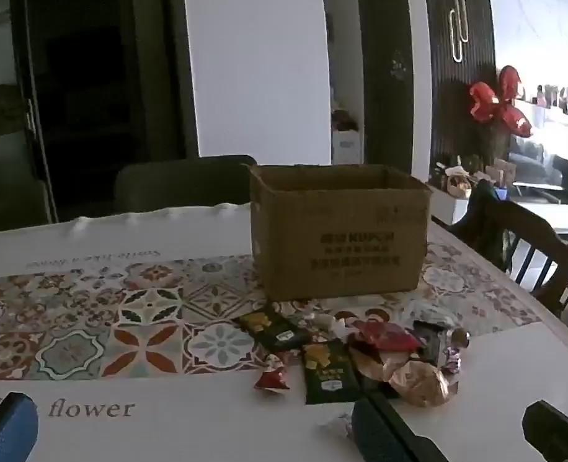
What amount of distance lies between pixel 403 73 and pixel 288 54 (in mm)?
1839

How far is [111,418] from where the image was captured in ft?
0.967

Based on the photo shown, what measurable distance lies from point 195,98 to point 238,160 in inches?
28.09

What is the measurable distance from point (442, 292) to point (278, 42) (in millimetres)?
1349

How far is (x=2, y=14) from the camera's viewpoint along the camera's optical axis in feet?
4.012

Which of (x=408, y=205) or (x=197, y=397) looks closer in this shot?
(x=197, y=397)

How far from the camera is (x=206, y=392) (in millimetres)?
341

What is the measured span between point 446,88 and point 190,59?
1995 mm

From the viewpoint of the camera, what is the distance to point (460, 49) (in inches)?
94.95

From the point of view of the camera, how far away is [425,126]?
9.004 feet

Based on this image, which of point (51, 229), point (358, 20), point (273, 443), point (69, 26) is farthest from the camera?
point (358, 20)

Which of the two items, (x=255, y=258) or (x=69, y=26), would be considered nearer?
(x=255, y=258)

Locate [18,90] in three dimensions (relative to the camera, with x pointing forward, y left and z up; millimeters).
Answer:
(1384, 1177, 720)

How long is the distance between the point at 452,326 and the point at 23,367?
0.534 metres

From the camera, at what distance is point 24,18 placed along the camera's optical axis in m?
1.264

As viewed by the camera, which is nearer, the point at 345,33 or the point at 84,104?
the point at 84,104

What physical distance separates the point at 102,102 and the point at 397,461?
1.853 meters

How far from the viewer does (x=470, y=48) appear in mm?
2455

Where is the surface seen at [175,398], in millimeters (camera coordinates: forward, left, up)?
(329, 101, -160)

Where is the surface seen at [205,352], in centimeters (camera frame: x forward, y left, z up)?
(39.9, 8.5, -13.4)

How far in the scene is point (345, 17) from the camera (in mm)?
3673

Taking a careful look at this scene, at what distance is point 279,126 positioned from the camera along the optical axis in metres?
1.653

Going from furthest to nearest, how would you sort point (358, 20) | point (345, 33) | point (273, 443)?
point (345, 33), point (358, 20), point (273, 443)
